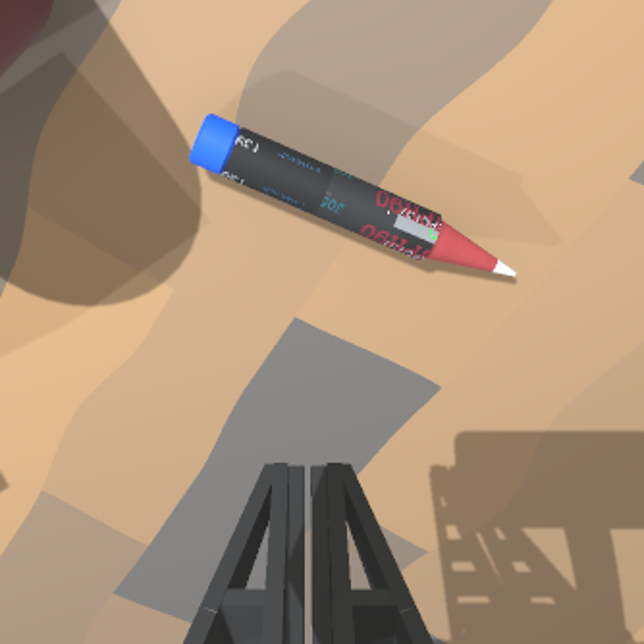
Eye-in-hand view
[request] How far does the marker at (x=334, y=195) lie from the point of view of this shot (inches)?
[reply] 7.7 in
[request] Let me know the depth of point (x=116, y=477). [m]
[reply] 0.280 m
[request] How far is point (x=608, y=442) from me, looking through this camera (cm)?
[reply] 26.2 cm
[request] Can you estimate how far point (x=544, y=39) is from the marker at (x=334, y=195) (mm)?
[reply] 72 mm
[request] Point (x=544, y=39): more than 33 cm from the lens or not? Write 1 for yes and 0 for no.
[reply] 0
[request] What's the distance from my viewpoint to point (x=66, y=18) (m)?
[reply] 0.184 m
